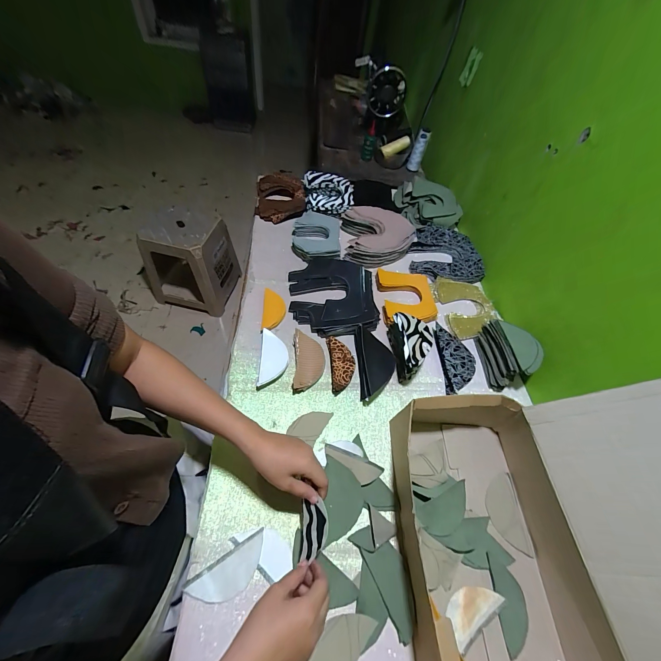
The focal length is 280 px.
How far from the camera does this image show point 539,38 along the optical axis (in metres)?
0.567

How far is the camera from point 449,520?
428mm

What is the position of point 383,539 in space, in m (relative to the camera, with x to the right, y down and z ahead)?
(0.077, 0.300, 0.408)

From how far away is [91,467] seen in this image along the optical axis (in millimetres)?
202

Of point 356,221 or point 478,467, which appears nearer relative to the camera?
point 478,467

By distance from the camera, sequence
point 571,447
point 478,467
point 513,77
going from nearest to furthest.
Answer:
1. point 571,447
2. point 478,467
3. point 513,77

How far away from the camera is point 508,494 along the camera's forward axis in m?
0.471

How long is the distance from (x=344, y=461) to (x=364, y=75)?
1.445 meters

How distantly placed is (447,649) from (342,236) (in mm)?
779

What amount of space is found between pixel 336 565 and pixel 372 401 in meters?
0.247

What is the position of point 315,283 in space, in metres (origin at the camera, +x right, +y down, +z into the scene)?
(-0.036, -0.110, 0.664)

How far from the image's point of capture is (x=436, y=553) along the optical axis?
1.255ft

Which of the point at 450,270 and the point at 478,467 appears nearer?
the point at 478,467

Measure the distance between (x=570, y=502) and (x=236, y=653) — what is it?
0.424m

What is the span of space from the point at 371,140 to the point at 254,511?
109.0cm

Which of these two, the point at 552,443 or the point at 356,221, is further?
the point at 356,221

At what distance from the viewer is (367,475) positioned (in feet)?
1.481

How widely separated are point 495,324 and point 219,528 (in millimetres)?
608

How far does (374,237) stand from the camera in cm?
71.0

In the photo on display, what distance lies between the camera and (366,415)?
0.519m

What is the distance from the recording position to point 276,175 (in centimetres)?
83.4

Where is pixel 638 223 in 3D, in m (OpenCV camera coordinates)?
(0.462, -0.161, 0.425)

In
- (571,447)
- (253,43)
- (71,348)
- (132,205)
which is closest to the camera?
(71,348)
